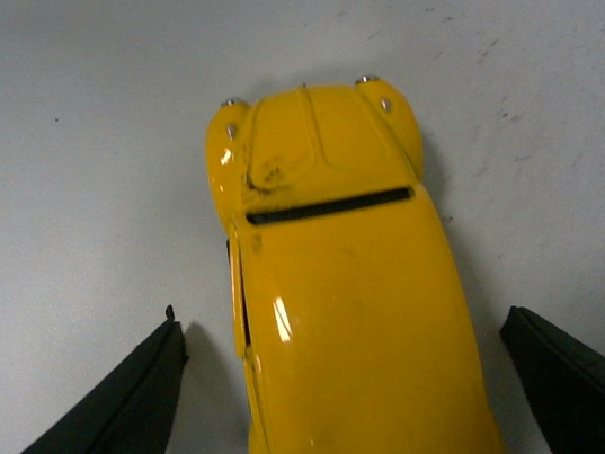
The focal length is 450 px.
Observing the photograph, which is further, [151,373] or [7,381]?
[7,381]

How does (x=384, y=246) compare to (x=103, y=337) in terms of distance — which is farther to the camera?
(x=103, y=337)

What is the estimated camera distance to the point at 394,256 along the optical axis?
8.3cm

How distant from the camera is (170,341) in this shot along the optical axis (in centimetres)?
9.0

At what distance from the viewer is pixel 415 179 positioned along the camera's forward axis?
0.091m

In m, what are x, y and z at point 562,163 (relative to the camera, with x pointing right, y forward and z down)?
(0.068, 0.119, -0.017)

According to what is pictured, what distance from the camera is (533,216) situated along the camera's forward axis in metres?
0.114

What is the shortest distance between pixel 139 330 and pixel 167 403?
0.91 inches

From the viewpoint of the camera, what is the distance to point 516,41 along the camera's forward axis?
0.129 meters

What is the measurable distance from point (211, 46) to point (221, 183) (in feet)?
0.176

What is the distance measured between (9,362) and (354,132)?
0.095 metres

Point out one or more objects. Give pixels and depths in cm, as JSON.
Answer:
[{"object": "car", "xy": [345, 311], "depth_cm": 7.9}]

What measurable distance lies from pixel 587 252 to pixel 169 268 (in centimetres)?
10.3

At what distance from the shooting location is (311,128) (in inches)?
3.55

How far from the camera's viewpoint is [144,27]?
0.125 m

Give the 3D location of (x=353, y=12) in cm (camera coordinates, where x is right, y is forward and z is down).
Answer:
(1.5, 13.1, -6.3)

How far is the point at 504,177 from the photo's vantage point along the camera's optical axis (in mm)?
117

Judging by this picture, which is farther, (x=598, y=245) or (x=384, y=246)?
(x=598, y=245)
